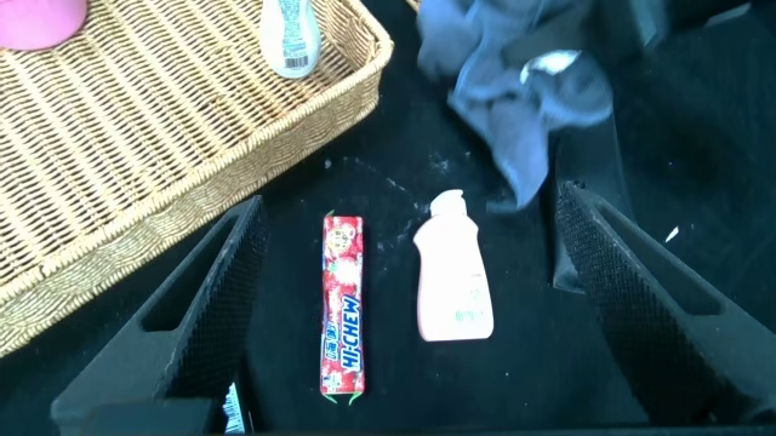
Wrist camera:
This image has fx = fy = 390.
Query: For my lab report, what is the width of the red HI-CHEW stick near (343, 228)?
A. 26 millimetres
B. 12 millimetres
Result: A.
